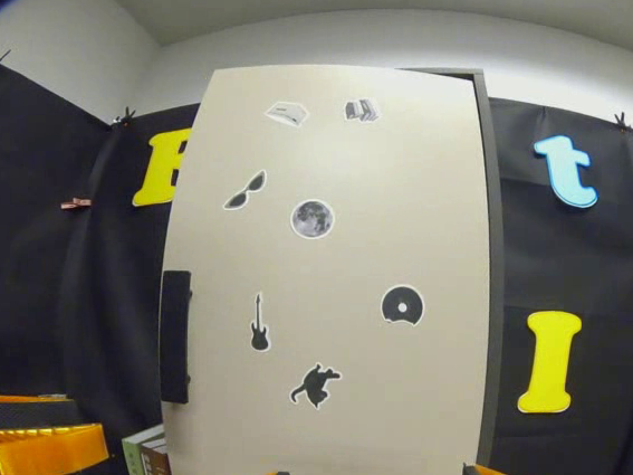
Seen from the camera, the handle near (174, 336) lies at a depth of 26.0 cm.
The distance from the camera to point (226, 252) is 28.6 cm.
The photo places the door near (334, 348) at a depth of 26.0 cm.
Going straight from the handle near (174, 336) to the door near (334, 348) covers 13.0 cm.
